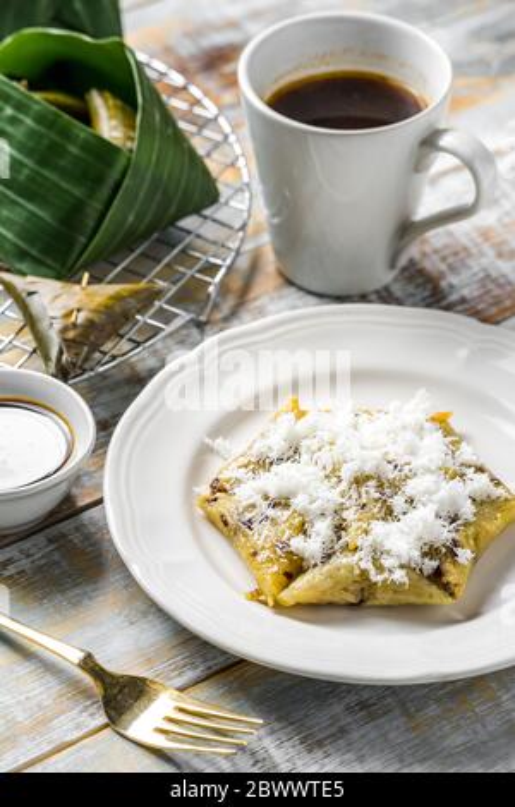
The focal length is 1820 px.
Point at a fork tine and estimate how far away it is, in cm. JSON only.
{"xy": [198, 734], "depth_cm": 62.5}
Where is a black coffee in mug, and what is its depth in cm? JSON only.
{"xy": [345, 100], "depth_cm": 78.8}
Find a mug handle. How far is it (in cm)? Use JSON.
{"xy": [476, 169], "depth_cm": 75.6}
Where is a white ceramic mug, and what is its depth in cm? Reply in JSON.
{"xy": [363, 167], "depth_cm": 75.1}
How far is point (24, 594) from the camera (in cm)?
67.7
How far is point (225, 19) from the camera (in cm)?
95.3
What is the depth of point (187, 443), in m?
0.710
